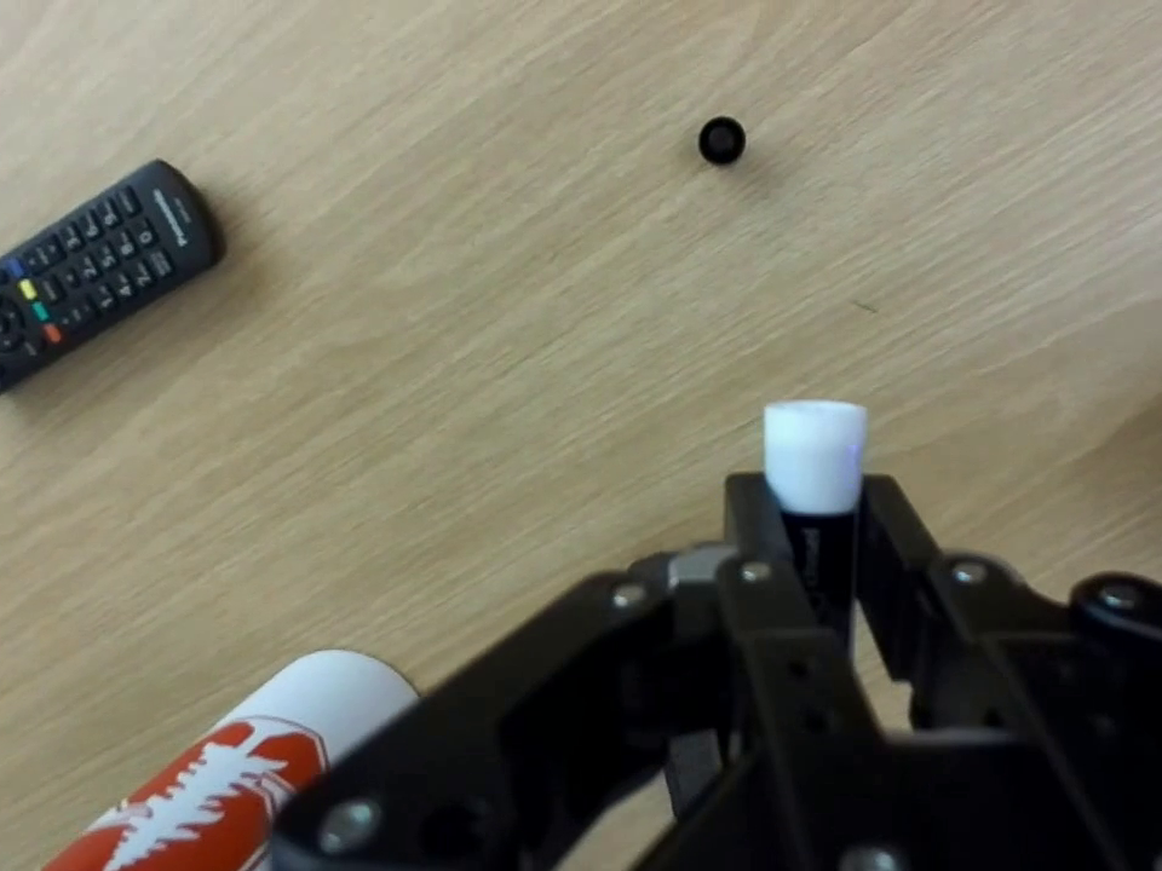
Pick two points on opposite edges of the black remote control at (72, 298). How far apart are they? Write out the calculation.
True span ≈ 5.0 cm
Endpoints: (34, 235), (94, 335)
Span in the image = √((94 − 34)² + (335 − 235)²) = 117 px
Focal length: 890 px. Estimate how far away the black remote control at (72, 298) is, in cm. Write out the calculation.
Depth = focal length × true span ÷ span in the image = 890 × 5.0 ÷ 117 = 38.0 cm
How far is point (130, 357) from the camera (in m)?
0.432
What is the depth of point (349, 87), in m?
0.392
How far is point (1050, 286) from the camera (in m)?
0.363
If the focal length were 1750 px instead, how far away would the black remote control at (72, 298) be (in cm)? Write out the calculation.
Depth = focal length × true span ÷ span in the image = 1750 × 5.0 ÷ 117 = 74.8 cm
